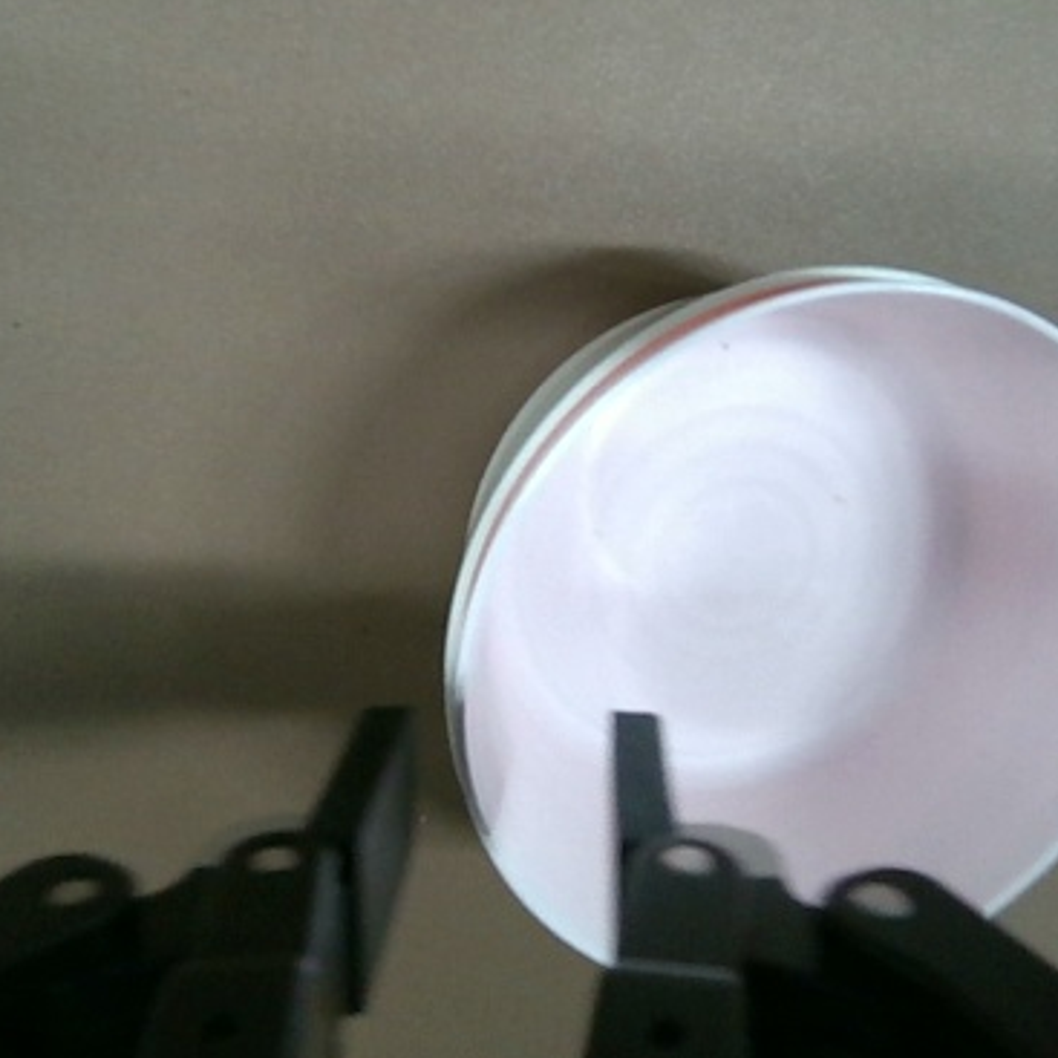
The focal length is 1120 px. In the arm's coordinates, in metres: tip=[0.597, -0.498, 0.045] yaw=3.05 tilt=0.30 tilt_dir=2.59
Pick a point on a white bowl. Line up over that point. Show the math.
White bowl: at (837, 517)
Spot straight below the gripper: (509, 821)
Gap right in the picture ≈ 0.064 m
Gap up in the picture ≈ 0.033 m
Picture right, in the arm's axes = (cos(yaw), sin(yaw)) = (cos(3.05), sin(3.05)) = (-0.996, 0.091)
Picture up, in the arm's axes = (-sin(yaw), cos(yaw)) = (-0.091, -0.996)
Move = gap right × picture right + gap up × picture up = 0.064 × (-0.996, 0.091) + 0.033 × (-0.091, -0.996) = (-0.067, -0.027) m
Target = tip + move = (0.597, -0.498) + (-0.067, -0.027) = (0.530, -0.525) m
Length of the move = √((-0.067)² + (-0.027)²) = 0.072 m
Already lined up (within 0.02 m)? 0.072 ≥ 0.02, so no
